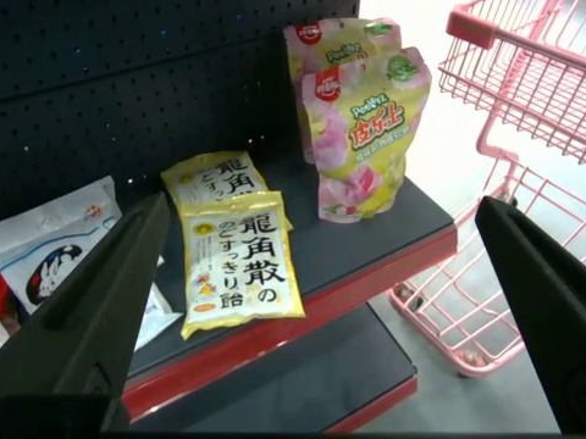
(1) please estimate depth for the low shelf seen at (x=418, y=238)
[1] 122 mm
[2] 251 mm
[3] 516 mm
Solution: 3
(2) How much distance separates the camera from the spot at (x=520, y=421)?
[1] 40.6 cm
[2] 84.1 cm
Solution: 2
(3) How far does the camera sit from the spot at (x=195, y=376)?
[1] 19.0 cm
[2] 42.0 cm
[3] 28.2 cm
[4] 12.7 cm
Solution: 2
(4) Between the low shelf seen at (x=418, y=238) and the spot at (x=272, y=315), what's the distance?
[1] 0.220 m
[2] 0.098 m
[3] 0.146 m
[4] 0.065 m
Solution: 1
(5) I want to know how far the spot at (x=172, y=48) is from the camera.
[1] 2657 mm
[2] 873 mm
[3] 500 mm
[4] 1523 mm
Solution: 3
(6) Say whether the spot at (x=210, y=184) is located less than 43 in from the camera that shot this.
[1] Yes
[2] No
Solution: 1
